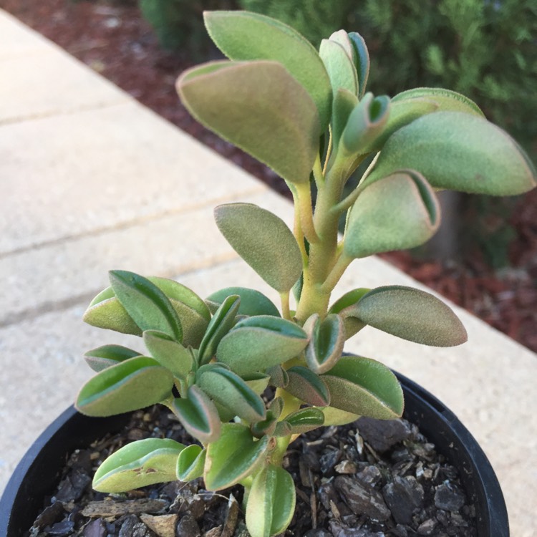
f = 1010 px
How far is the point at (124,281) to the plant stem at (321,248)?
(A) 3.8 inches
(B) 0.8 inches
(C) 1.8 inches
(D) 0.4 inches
(C)
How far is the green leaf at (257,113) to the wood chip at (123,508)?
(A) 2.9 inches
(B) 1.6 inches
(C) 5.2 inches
(C)
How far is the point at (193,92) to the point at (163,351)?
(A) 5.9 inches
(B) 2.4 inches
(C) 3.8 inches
(B)
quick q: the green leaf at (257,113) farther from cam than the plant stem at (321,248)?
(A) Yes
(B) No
(B)
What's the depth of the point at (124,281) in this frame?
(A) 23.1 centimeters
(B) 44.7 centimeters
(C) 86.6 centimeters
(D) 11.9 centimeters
(A)
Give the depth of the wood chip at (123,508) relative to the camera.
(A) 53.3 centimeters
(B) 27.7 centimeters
(B)
